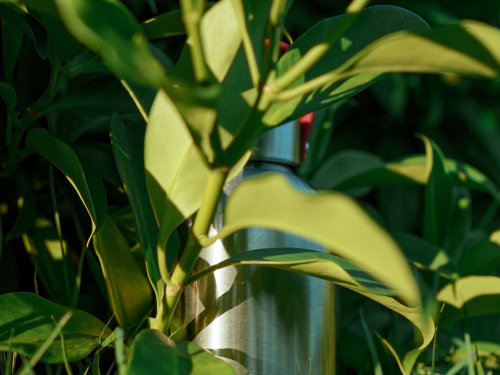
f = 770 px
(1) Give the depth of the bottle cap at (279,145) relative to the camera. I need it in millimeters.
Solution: 392
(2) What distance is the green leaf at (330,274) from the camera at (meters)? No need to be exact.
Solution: 0.33
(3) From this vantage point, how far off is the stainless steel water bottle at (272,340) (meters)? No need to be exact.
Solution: 0.37
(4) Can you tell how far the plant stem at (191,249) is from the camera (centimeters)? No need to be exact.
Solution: 33
